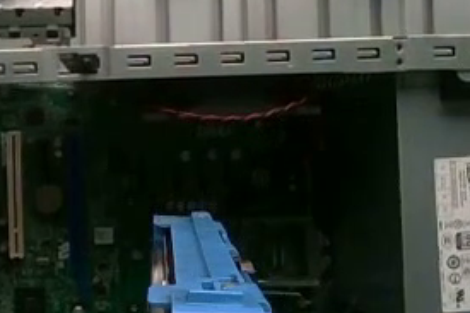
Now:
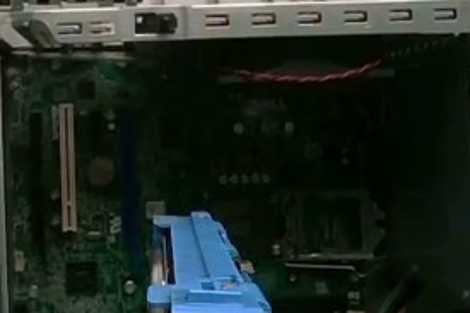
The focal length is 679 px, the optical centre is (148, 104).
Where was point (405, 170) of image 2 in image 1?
[346, 199]
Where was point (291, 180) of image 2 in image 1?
[239, 206]
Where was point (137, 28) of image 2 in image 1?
[60, 68]
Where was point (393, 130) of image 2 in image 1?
[336, 159]
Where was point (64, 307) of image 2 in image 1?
out of view
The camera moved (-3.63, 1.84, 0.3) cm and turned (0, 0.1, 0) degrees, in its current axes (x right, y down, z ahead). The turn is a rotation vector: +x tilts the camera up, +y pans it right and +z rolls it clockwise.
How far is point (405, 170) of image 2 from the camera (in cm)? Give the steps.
In image 1: (346, 199)
Lens distortion: small
Without the rotation = (346, 199) rotated by (0, -0.1, 0) degrees = (345, 199)
Disparity in x = 345 - 405 = -60 px
Pixels from centre = 345 - 148 = 197 px
Depth = (focal length · move right - pixels from centre · move ahead) / disparity = (679 · (-3.63) - 197 · 0.3) / (-60) = (-2464.77 - 59.1) / (-60) = -2523.87 / (-60) = 42.1 cm
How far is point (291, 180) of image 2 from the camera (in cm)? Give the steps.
In image 1: (239, 206)
Lens distortion: small
Without the rotation = (239, 206) rotated by (0, -0.1, 0) degrees = (238, 206)
Disparity in x = 238 - 291 = -53 px
Pixels from centre = 238 - 148 = 90 px
Depth = (focal length · move right - pixels from centre · move ahead) / disparity = (679 · (-3.63) - 90 · 0.3) / (-53) = (-2464.77 - 27) / (-53) = -2491.77 / (-53) = 47.0 cm
